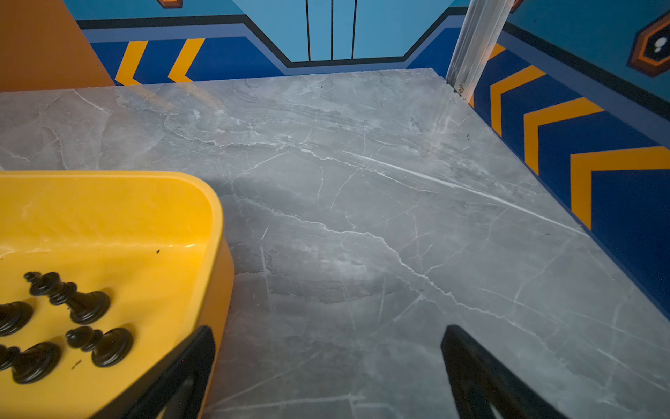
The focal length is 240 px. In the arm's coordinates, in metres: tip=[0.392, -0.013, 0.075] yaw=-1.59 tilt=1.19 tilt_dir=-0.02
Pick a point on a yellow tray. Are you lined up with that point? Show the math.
Yellow tray: pixel (126, 232)
Going straight down, the gripper lands at: (325, 366)
Gap right in the picture ~ -0.156 m
Gap up in the picture ~ 0.083 m
Picture right, in the arm's axes = (cos(yaw), sin(yaw)) = (cos(-1.59), sin(-1.59)) = (-0.019, -1.000)
Picture up, in the arm's axes = (-sin(yaw), cos(yaw)) = (1.000, -0.019)
Move = gap right * picture right + gap up * picture up = -0.156 * (-0.019, -1.000) + 0.083 * (1.000, -0.019) = (0.086, 0.154) m
Goal = tip + move = (0.392, -0.013) + (0.086, 0.154) = (0.478, 0.141) m
Distance to move = sqrt(0.086**2 + 0.154**2) = 0.176 m
Lined up (within 0.02 m)? 0.176 >= 0.02, so no
